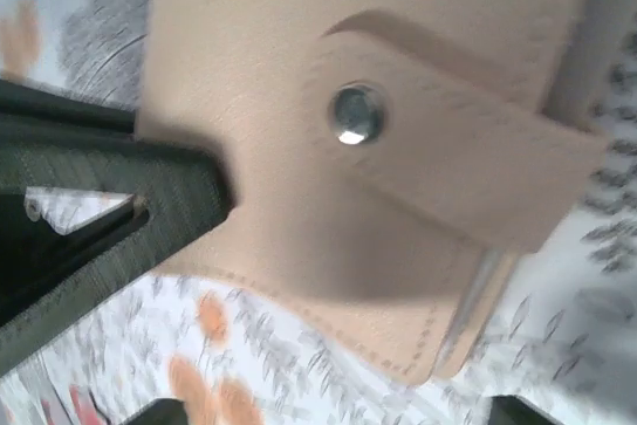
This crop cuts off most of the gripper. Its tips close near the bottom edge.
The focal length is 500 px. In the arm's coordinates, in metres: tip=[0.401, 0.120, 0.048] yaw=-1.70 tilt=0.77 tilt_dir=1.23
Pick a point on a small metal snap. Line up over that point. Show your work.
Small metal snap: at (357, 105)
Where the gripper would land: (430, 366)
Gap right in the image ≈ 0.004 m
Gap up in the image ≈ 0.058 m
Image right, in the arm's axes = (cos(yaw), sin(yaw)) = (cos(-1.70), sin(-1.70)) = (-0.129, -0.992)
Image up, in the arm's axes = (-sin(yaw), cos(yaw)) = (0.992, -0.129)
Move = gap right × image right + gap up × image up = 0.004 × (-0.129, -0.992) + 0.058 × (0.992, -0.129) = (0.057, -0.011) m
Goal = tip + move = (0.401, 0.120) + (0.057, -0.011) = (0.458, 0.109) m
Distance to move = √(0.057² + (-0.011)²) = 0.058 m
Lined up already (within 0.02 m)? 0.058 ≥ 0.02, so no
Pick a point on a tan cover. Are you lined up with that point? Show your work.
Tan cover: at (363, 233)
Where the gripper would land: (430, 366)
Gap right in the image ≈ -0.002 m
Gap up in the image ≈ 0.036 m
Image right, in the arm's axes = (cos(yaw), sin(yaw)) = (cos(-1.70), sin(-1.70)) = (-0.129, -0.992)
Image up, in the arm's axes = (-sin(yaw), cos(yaw)) = (0.992, -0.129)
Move = gap right × image right + gap up × image up = -0.002 × (-0.129, -0.992) + 0.036 × (0.992, -0.129) = (0.036, -0.003) m
Goal = tip + move = (0.401, 0.120) + (0.036, -0.003) = (0.437, 0.117) m
Distance to move = √(0.036² + (-0.003)²) = 0.036 m
Lined up (within 0.02 m)? 0.036 ≥ 0.02, so no
